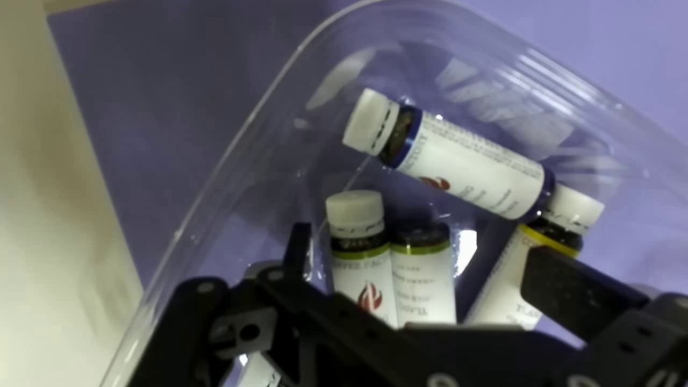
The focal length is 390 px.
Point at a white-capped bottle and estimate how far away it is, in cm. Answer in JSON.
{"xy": [362, 262], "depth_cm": 15.0}
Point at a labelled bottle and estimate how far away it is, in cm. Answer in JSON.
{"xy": [419, 144], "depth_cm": 13.9}
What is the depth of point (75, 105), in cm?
15.7
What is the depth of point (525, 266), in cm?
15.6
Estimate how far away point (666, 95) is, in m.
0.157
